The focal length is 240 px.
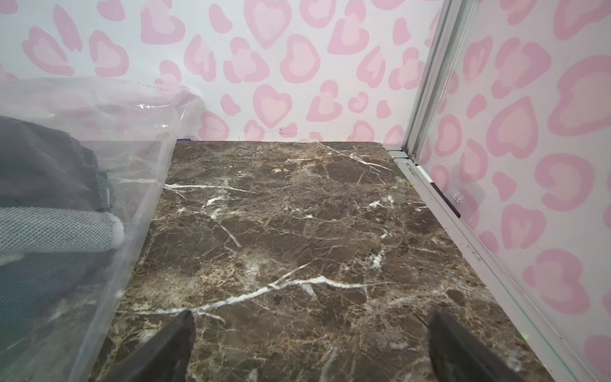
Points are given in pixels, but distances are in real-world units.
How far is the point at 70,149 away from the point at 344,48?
0.400 m

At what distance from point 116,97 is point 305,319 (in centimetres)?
47.5

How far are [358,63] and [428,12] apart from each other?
5.14 inches

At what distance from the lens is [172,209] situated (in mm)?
296

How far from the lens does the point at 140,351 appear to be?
0.237 feet

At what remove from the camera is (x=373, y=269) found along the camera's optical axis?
0.244m

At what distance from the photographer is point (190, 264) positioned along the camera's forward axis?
0.239 meters

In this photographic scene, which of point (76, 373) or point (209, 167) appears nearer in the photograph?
point (76, 373)

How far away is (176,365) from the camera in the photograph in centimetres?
8.4

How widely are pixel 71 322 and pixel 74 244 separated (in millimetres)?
58

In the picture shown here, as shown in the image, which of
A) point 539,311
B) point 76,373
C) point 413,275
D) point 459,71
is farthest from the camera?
point 459,71

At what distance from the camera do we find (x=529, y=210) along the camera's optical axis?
0.939 feet

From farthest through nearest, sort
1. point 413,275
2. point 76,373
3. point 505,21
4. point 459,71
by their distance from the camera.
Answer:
point 459,71 → point 505,21 → point 413,275 → point 76,373

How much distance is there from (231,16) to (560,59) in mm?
433

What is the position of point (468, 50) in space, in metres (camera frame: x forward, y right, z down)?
(0.374, 0.265, -0.212)

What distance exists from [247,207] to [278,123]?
22.1 cm

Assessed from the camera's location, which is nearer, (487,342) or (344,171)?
(487,342)

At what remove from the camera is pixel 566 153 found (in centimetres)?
24.9

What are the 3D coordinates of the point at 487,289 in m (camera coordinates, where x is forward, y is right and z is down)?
(0.233, 0.183, 0.092)

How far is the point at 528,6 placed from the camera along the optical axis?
0.284m

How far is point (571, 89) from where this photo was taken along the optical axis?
244 millimetres

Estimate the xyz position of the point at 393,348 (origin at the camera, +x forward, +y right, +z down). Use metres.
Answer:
(0.188, 0.071, 0.119)
